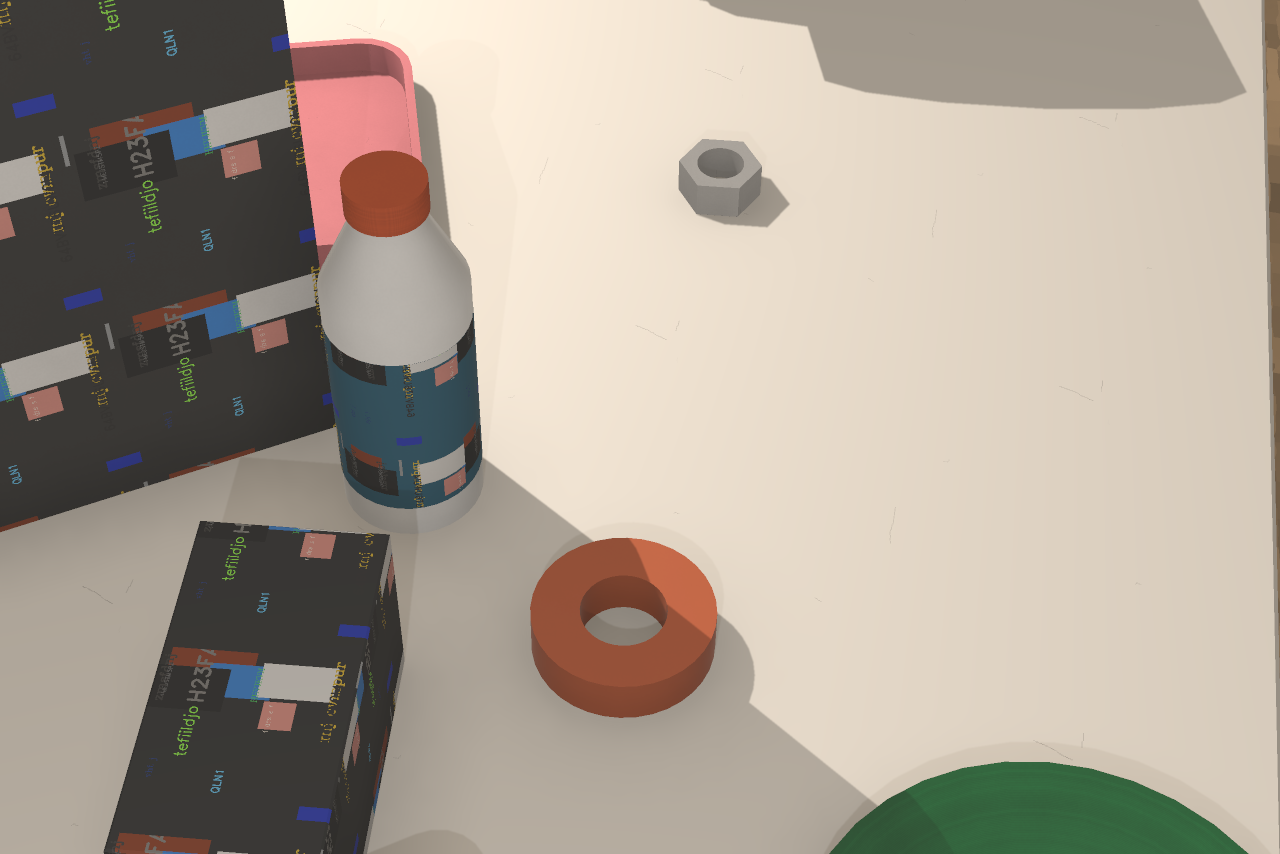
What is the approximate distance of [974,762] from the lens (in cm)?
74.0

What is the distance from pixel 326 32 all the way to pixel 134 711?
400mm

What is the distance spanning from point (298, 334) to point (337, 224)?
0.134 metres

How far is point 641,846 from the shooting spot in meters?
0.715

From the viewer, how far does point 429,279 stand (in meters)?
0.725

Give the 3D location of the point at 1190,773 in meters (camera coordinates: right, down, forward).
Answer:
(0.194, 0.122, 0.738)

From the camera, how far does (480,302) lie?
0.894 m

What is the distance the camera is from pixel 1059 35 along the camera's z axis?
40.42 inches

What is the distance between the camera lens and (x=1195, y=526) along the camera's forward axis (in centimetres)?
81.5

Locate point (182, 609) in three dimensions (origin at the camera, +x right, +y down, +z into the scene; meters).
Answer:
(-0.151, 0.060, 0.689)

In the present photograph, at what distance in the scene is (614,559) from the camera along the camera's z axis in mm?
776

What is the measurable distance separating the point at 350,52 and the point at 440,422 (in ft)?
0.945

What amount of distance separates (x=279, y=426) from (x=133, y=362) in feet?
0.247

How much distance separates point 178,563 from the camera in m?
0.796

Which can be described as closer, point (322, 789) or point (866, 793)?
point (322, 789)

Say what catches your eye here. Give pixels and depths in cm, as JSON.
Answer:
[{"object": "nut", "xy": [726, 166], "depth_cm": 94.6}]

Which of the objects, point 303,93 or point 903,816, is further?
point 303,93

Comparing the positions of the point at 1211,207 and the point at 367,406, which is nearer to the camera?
the point at 367,406
